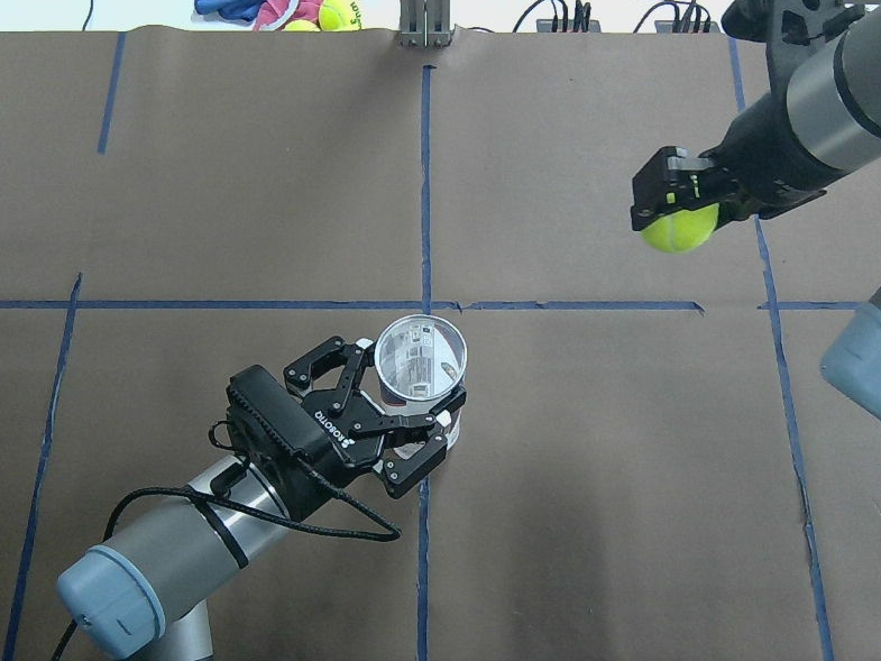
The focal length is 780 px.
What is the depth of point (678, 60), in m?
1.026
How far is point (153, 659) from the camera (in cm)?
60.9
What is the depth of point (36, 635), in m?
0.761
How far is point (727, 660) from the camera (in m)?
0.764
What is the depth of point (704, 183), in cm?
55.9
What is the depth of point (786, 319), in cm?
89.5
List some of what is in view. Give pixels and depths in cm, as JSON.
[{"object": "spare tennis balls on desk", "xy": [337, 12], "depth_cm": 111.3}, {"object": "aluminium frame post", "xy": [423, 19], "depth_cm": 99.1}, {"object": "blue cloth", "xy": [233, 9], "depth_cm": 117.8}, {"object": "black cable connectors", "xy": [578, 19], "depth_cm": 111.5}, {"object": "pink cloth", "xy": [309, 7], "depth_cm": 115.4}]
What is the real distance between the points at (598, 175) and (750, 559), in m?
0.485
